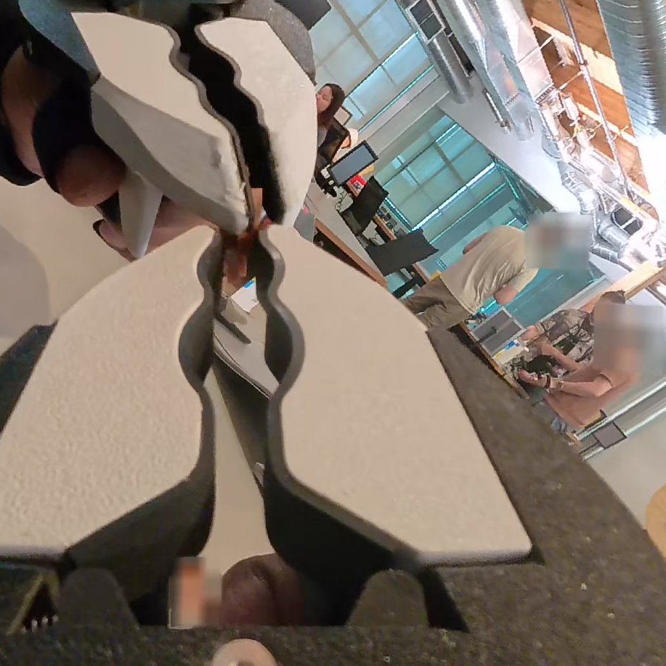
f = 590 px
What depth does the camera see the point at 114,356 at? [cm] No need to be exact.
9 centimetres.

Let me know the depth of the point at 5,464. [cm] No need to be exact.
7 centimetres.

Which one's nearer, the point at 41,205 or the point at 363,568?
The point at 363,568.

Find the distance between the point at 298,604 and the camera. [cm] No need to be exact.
15 centimetres.

